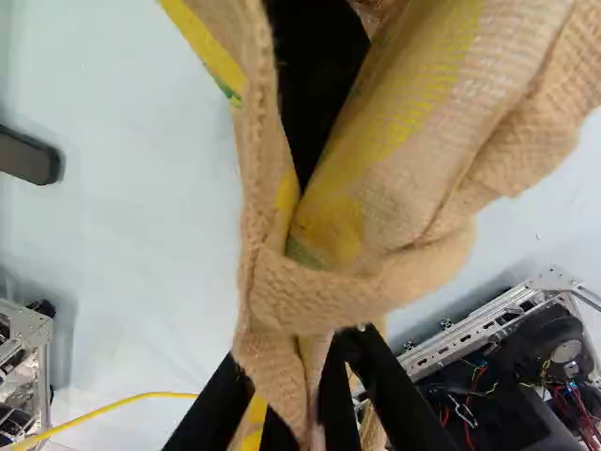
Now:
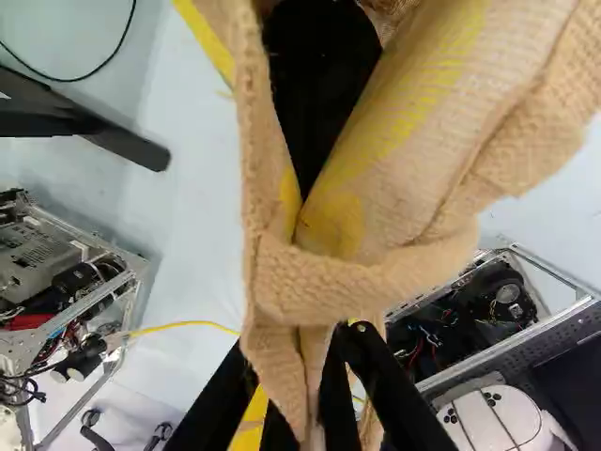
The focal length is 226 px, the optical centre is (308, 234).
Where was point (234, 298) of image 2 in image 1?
[188, 351]
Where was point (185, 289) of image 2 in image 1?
[117, 343]
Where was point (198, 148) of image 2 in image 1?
[104, 143]
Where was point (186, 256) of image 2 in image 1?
[111, 302]
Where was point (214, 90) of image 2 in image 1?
[120, 44]
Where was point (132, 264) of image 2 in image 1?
[20, 326]
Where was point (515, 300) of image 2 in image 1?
[573, 358]
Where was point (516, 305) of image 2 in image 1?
[574, 364]
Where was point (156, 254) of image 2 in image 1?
[68, 296]
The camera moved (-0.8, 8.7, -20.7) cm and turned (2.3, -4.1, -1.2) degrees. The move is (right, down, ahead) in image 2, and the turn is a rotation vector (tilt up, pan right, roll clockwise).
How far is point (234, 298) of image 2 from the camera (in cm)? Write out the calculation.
In image 1: (188, 351)
Lens distortion: small
Without the rotation = (188, 351) rotated by (-2.3, 4.1, 1.2) degrees = (203, 356)
Disparity in y = 356 - 298 = 58 px
Pixels from centre = 356 - 234 = 122 px
Depth = (focal length · move down - pixels from centre · move ahead) / disparity = (226 · 8.7 - 122 · (-20.7)) / 58 = (1966.2 - (-2525.4)) / 58 = 4491.6 / 58 = 77.4 cm
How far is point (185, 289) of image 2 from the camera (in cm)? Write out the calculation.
In image 1: (117, 343)
Lens distortion: small
Without the rotation = (117, 343) rotated by (-2.3, 4.1, 1.2) degrees = (138, 344)
Disparity in y = 344 - 289 = 55 px
Pixels from centre = 344 - 234 = 110 px
Depth = (focal length · move down - pixels from centre · move ahead) / disparity = (226 · 8.7 - 110 · (-20.7)) / 55 = (1966.2 - (-2277)) / 55 = 4243.2 / 55 = 77.1 cm
